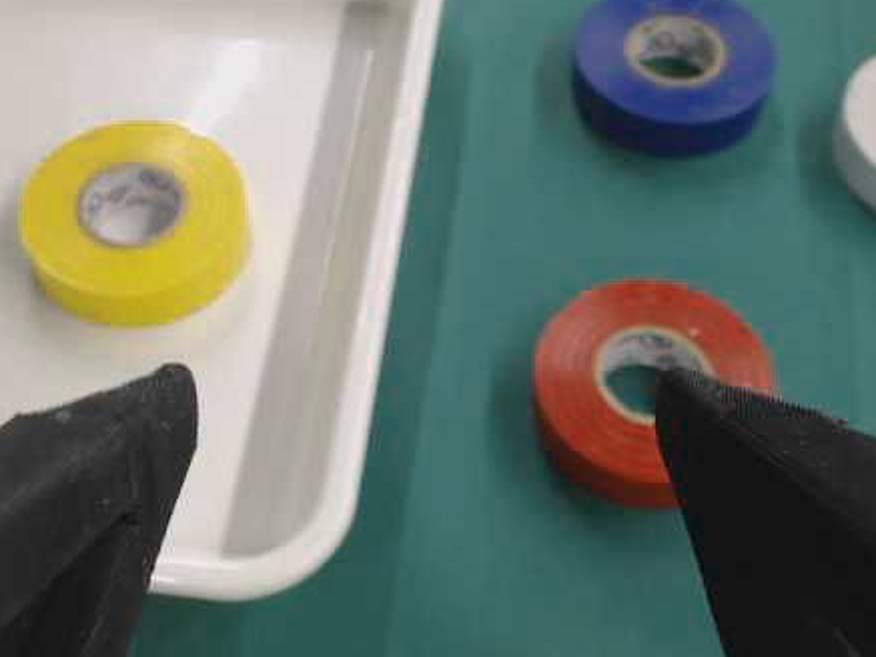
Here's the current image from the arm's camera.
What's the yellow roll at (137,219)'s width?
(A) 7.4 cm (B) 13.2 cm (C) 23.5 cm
(A)
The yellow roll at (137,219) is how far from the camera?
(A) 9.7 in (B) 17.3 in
(B)
